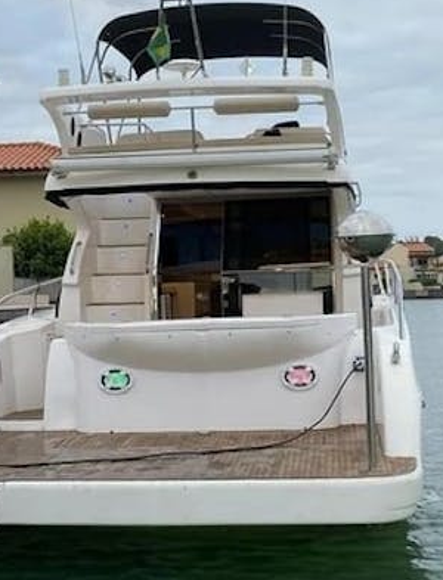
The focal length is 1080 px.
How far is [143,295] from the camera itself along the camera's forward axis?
940cm

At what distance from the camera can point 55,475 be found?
629cm

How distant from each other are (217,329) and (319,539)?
61.4 inches

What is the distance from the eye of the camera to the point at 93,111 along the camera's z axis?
8.62 metres

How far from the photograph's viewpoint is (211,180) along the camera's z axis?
853 centimetres

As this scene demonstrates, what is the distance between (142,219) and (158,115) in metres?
1.42

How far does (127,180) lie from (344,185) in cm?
174

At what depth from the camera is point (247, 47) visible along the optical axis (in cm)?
988

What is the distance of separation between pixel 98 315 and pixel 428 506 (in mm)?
3208

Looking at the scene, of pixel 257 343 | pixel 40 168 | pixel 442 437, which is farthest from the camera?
pixel 40 168

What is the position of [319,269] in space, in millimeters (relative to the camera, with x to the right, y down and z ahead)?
(817, -174, 9048)

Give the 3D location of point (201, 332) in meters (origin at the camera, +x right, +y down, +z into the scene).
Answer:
(-0.14, 0.29, 7.45)

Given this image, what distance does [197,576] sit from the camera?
6.63 metres

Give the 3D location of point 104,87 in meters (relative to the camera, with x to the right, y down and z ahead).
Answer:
(-0.90, -1.55, 8.20)

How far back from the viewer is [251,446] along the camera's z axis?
7093mm

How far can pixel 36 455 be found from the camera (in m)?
7.00

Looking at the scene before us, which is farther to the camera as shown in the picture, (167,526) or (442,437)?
(442,437)

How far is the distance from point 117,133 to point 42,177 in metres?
19.0

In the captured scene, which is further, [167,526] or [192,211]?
[192,211]

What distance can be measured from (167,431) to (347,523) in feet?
6.75

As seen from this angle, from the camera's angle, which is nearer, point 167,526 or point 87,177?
point 167,526

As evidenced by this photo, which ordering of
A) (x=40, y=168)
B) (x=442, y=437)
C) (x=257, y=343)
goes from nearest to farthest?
(x=257, y=343) → (x=442, y=437) → (x=40, y=168)

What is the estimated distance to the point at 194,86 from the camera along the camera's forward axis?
803cm
